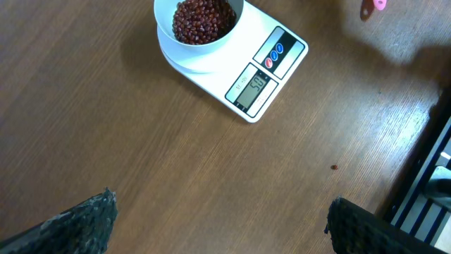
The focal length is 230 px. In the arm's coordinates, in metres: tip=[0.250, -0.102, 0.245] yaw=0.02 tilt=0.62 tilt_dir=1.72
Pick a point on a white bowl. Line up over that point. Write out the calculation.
White bowl: at (201, 49)
Going straight down, the gripper lands at: (240, 175)
Error right in the image ≈ -0.050 m
Error up in the image ≈ 0.167 m
Image right, in the arm's axes = (cos(yaw), sin(yaw)) = (cos(0.02), sin(0.02)) = (1.000, 0.020)
Image up, in the arm's axes = (-sin(yaw), cos(yaw)) = (-0.020, 1.000)
Move = error right × image right + error up × image up = -0.050 × (1.000, 0.020) + 0.167 × (-0.020, 1.000) = (-0.053, 0.166) m
New position = tip + move = (0.250, -0.102) + (-0.053, 0.166) = (0.197, 0.064) m
Distance to move = √((-0.053)² + 0.166²) = 0.174 m
Lined up before moving (within 0.02 m)? 0.174 ≥ 0.02, so no
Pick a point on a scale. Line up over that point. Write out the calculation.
Scale: at (243, 73)
Going straight down, the gripper lands at: (240, 175)
Error right in the image ≈ 0.005 m
Error up in the image ≈ 0.152 m
Image right, in the arm's axes = (cos(yaw), sin(yaw)) = (cos(0.02), sin(0.02)) = (1.000, 0.020)
Image up, in the arm's axes = (-sin(yaw), cos(yaw)) = (-0.020, 1.000)
Move = error right × image right + error up × image up = 0.005 × (1.000, 0.020) + 0.152 × (-0.020, 1.000) = (0.002, 0.152) m
New position = tip + move = (0.250, -0.102) + (0.002, 0.152) = (0.252, 0.050) m
Distance to move = √(0.002² + 0.152²) = 0.152 m
Lined up before moving (within 0.02 m)? 0.152 ≥ 0.02, so no
